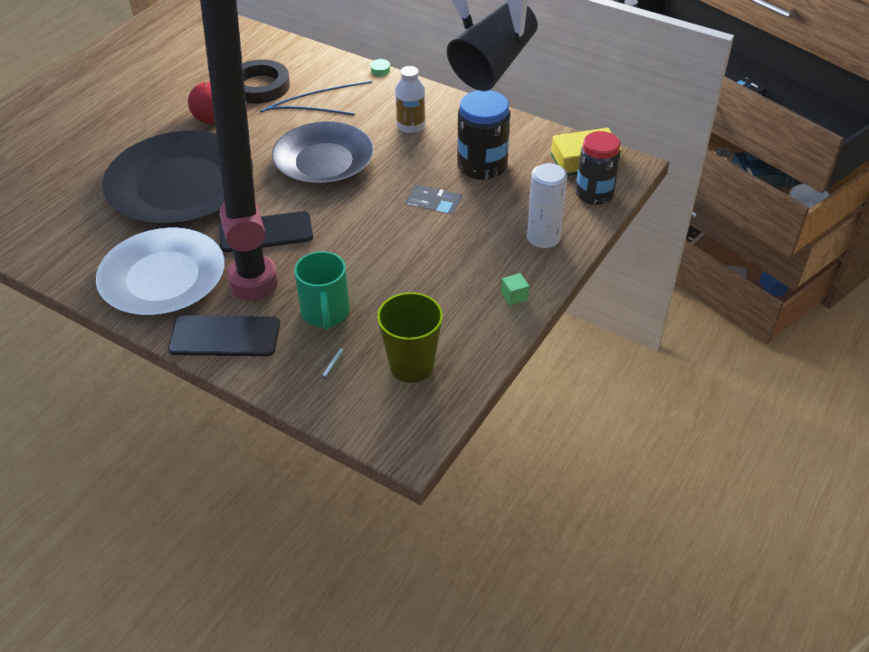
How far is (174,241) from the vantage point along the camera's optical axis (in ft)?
5.143

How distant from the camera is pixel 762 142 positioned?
6.656ft

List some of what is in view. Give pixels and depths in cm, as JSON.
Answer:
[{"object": "cup", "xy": [491, 44], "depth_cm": 128.7}]

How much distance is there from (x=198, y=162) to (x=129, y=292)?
1.071 ft

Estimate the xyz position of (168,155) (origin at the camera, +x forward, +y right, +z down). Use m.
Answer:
(1.731, -0.468, -0.300)

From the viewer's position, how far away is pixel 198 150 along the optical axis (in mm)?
1736

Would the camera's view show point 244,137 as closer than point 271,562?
Yes

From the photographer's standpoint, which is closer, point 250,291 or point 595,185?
point 250,291

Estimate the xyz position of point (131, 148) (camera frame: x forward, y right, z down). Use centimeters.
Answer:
(172.1, -53.0, -31.0)

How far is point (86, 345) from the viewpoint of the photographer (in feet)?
7.645

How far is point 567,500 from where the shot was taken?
2.023 metres

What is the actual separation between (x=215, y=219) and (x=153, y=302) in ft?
0.688

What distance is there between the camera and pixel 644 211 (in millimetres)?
2061

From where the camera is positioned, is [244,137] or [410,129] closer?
[244,137]

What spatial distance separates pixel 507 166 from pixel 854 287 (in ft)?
3.897

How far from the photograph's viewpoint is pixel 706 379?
88.29 inches

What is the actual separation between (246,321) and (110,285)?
22.8cm

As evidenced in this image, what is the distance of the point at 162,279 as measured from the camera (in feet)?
4.978
